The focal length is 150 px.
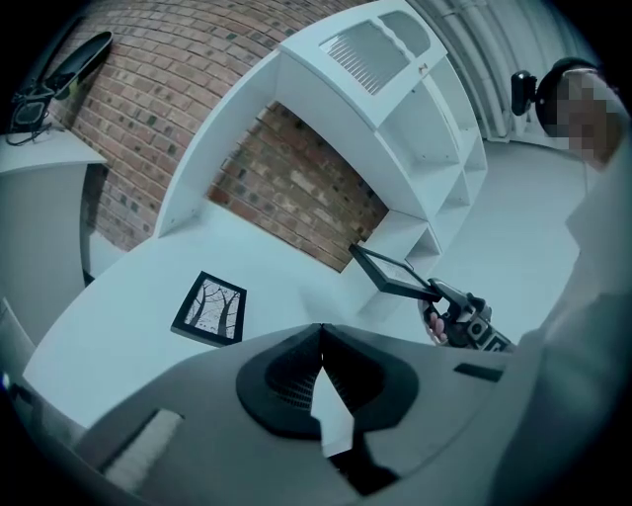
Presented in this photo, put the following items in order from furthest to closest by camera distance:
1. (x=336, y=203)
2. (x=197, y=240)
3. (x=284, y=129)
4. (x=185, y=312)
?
(x=336, y=203) > (x=284, y=129) > (x=197, y=240) > (x=185, y=312)

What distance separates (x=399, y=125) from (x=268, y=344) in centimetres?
87.1

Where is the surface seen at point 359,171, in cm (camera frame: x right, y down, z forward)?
(17.3, -33.4, 57.5)

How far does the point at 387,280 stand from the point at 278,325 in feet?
0.88

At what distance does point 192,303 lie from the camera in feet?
0.68

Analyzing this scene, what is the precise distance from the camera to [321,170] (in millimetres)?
610

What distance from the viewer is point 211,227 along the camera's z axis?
18.96 inches

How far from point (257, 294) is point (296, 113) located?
2.002 feet

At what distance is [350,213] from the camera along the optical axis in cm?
74.6

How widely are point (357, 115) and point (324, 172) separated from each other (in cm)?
34.4

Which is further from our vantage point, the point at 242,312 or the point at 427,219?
the point at 427,219

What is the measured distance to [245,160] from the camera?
1.644ft

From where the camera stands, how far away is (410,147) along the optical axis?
0.60m

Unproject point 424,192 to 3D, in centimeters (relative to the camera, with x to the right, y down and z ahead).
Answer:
(47.6, -26.6, 57.2)

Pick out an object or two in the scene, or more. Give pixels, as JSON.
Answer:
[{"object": "white tabletop", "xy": [148, 286]}]

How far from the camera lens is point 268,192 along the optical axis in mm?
582

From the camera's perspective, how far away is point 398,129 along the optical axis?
1.781ft

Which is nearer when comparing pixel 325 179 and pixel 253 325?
pixel 253 325
